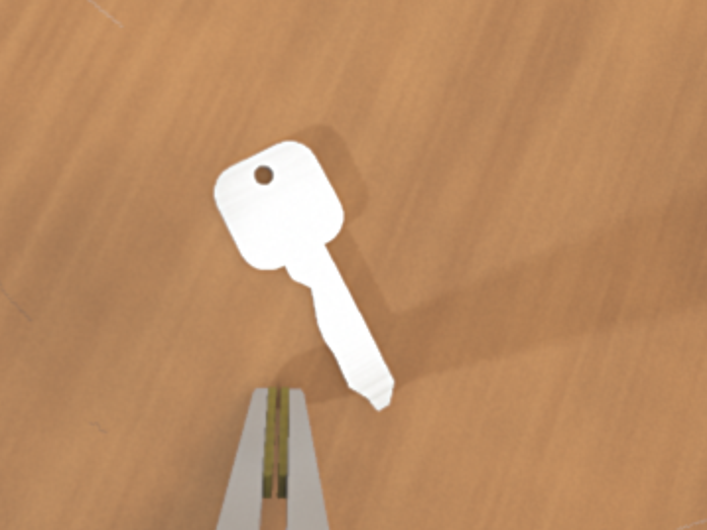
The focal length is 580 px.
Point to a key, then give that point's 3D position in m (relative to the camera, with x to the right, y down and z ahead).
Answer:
[296, 241], at (-0.011, -0.005, 0.104)

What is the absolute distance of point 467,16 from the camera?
0.12 metres

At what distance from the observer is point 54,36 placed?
0.320 ft

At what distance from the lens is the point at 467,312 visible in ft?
0.38

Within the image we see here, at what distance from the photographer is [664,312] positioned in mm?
125

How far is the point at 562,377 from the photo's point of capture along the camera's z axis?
0.394 ft

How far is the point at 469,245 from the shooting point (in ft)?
0.38
